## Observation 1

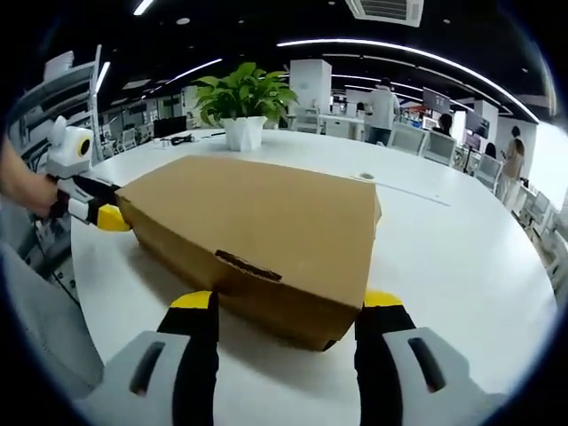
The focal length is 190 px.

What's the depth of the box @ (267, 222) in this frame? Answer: Roughly 118 mm.
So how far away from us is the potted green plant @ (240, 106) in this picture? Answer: Roughly 550 mm.
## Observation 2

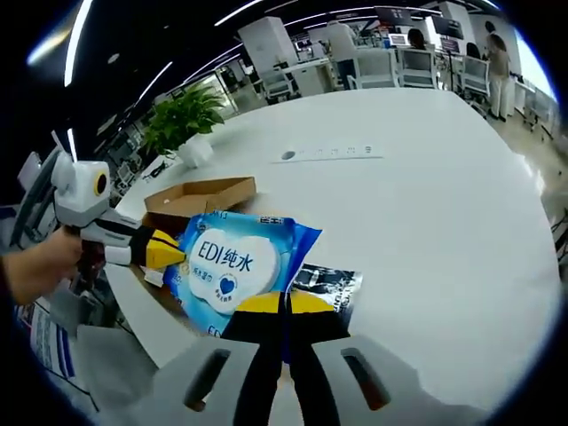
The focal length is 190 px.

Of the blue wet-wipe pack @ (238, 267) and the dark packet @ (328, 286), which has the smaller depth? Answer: The blue wet-wipe pack.
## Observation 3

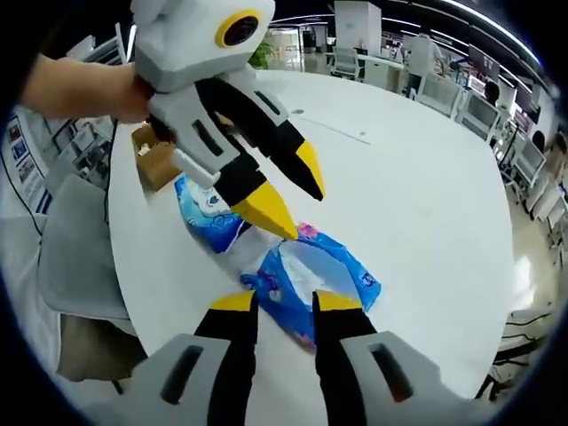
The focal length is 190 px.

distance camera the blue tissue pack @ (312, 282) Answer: Roughly 157 mm.
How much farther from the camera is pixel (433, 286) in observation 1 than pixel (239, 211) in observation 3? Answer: 51 mm.
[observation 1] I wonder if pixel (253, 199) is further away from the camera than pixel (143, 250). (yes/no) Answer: No.
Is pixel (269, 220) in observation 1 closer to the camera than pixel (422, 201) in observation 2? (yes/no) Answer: Yes.
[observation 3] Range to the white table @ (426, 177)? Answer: Roughly 298 mm.
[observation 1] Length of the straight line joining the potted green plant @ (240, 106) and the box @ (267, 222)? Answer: Roughly 576 mm.
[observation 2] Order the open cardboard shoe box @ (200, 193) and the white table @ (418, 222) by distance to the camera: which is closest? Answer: The white table.
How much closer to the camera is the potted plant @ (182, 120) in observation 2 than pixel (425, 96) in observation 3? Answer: 638 mm.
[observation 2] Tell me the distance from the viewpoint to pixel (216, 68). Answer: Roughly 4527 mm.
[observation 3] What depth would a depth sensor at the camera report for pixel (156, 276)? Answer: Roughly 225 mm.
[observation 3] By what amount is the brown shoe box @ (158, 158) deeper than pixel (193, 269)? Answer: Roughly 82 mm.
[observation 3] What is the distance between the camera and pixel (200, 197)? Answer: Roughly 265 mm.
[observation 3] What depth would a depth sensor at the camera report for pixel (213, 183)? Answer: Roughly 98 mm.
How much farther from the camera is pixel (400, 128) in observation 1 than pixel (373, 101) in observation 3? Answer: 1040 mm.
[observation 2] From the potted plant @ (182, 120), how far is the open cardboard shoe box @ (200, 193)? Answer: Roughly 328 mm.
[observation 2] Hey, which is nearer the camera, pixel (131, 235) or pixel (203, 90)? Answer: Pixel (131, 235).
